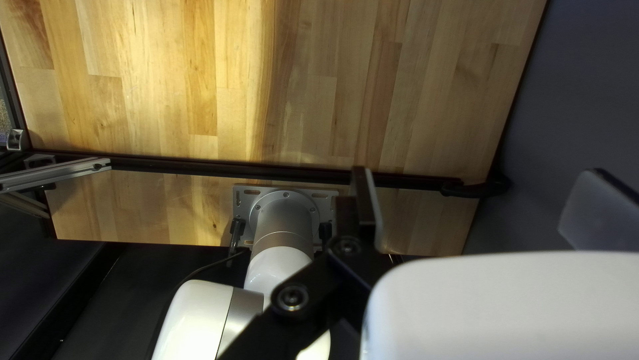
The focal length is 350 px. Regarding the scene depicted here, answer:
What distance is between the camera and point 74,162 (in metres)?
0.532

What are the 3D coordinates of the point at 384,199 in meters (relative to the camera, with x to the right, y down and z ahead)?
(0.119, 0.028, 0.644)

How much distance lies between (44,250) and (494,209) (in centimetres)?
110.8

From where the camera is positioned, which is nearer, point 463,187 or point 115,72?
point 115,72

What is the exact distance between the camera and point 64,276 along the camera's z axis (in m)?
0.865

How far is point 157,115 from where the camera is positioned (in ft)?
1.819

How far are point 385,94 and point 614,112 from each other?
11.42 inches

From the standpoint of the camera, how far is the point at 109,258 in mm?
973

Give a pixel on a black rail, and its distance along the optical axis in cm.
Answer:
(200, 165), 58.1 cm

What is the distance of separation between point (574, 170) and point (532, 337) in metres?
0.506

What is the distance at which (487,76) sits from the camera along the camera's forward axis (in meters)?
0.563

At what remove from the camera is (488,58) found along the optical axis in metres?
0.551

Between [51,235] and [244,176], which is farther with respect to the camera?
[51,235]

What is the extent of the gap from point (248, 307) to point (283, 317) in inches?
11.74

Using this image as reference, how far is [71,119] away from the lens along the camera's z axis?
54.8cm

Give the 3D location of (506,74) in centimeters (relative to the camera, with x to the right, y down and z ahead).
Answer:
(29.9, -17.5, 56.4)

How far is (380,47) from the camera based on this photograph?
0.532 meters

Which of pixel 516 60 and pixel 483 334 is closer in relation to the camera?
pixel 483 334
